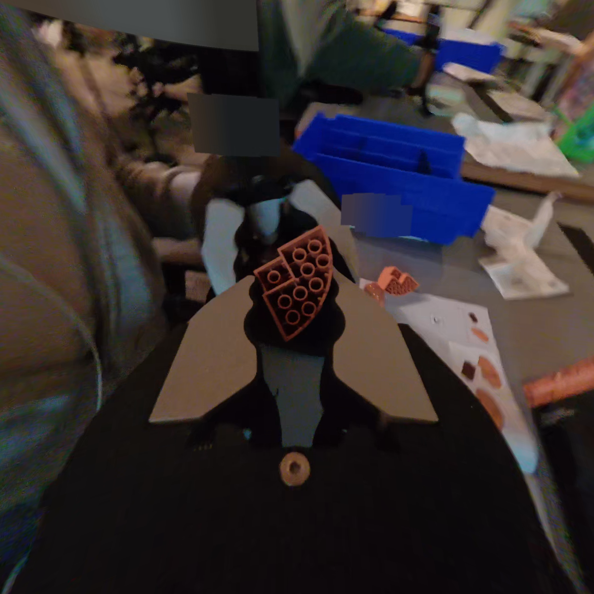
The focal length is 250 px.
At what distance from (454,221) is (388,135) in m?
0.236

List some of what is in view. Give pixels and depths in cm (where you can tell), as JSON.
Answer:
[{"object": "blue divided bin", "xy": [402, 167]}, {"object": "orange curved brick assembly", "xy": [299, 282], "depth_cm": 11.6}]

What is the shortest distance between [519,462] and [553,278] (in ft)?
0.982

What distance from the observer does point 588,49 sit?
641mm

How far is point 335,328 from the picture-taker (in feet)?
0.310

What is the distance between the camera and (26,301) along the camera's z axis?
16.2 centimetres

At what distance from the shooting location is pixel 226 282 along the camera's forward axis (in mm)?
158

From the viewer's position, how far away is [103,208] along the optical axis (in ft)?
0.715

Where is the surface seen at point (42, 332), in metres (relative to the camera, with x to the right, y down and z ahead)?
(-0.175, 0.024, 0.172)

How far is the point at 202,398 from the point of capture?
0.217ft

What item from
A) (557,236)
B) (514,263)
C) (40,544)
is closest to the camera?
(40,544)

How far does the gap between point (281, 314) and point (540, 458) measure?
0.306m

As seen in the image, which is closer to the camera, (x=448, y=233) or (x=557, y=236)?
(x=448, y=233)

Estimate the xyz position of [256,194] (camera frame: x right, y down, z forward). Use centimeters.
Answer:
(-3.3, -8.2, 19.9)

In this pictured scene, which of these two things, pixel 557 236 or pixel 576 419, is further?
pixel 557 236

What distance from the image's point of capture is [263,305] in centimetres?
29.6

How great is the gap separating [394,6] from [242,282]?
149.0 cm

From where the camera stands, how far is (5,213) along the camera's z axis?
15.8 centimetres
